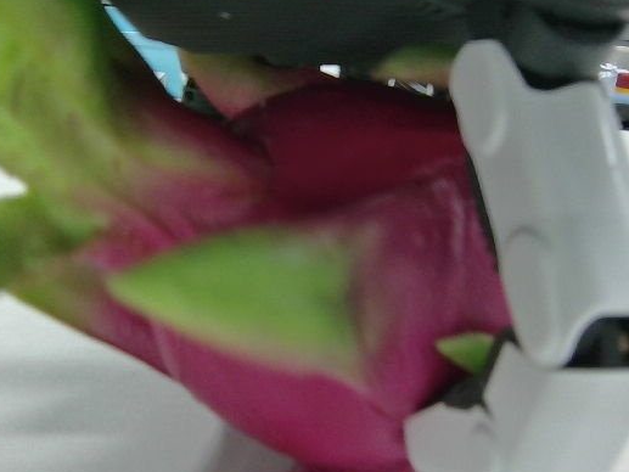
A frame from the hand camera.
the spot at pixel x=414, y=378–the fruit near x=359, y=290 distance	0.020 m
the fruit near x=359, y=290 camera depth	0.111 m
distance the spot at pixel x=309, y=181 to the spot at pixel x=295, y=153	0.006 m
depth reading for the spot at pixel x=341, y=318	0.111 m
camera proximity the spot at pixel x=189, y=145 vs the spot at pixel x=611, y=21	the spot at pixel x=611, y=21
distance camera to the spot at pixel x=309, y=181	0.114 m
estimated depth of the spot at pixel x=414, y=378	0.109 m
